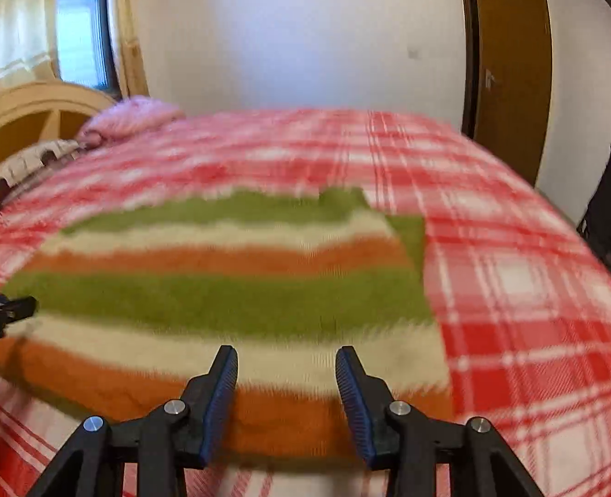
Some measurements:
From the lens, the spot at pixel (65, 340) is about 15 cm away.
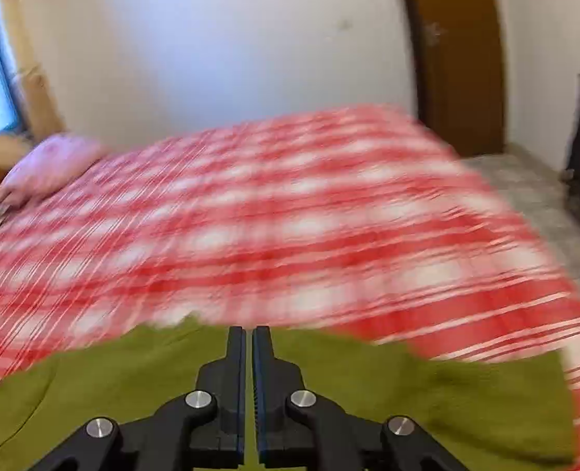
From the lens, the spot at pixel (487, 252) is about 41 cm away.
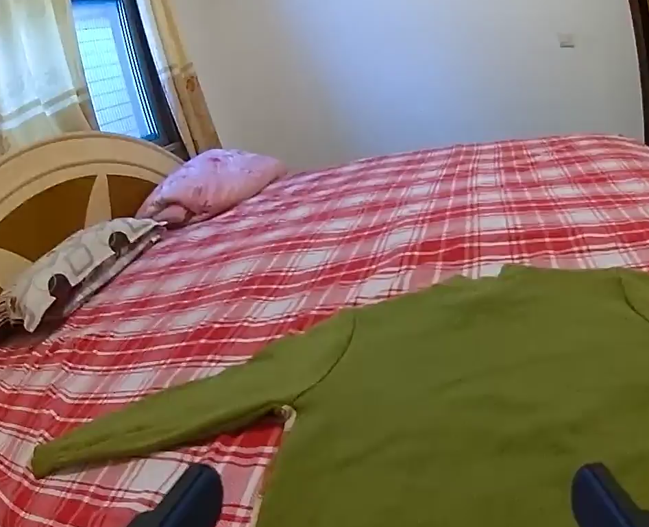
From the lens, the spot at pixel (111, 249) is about 116 cm away.
